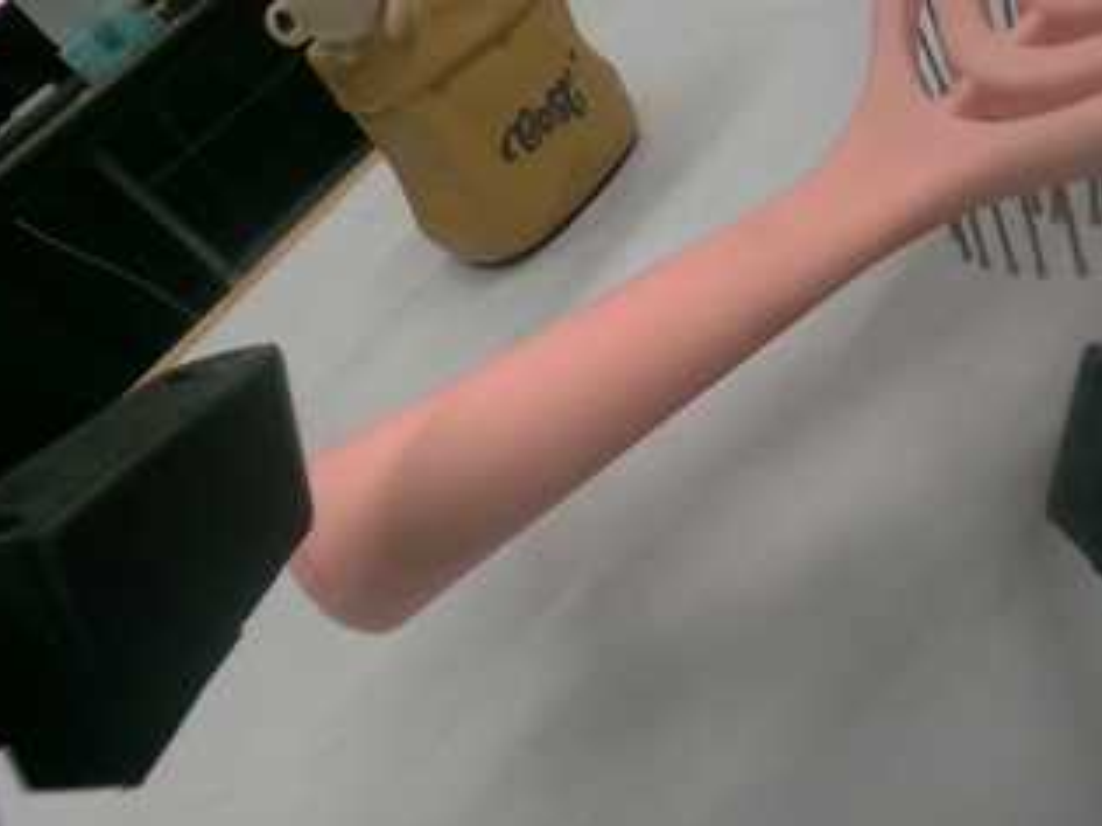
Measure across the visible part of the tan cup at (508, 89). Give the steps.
Real size ≈ 7.0 cm
Edges: (392, 166), (582, 41)
Size in the image = √((582 − 392)² + (166 − 41)²) = 227 px
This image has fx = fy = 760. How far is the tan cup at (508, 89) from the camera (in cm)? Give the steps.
Depth = focal length × real size / size in the image = 760 × 7.0 / 227 = 23.4 cm
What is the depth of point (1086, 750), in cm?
9.5
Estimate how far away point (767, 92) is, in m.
0.240
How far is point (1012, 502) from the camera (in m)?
0.120
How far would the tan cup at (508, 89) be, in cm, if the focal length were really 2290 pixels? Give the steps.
Depth = focal length × real size / size in the image = 2290 × 7.0 / 227 = 70.6 cm
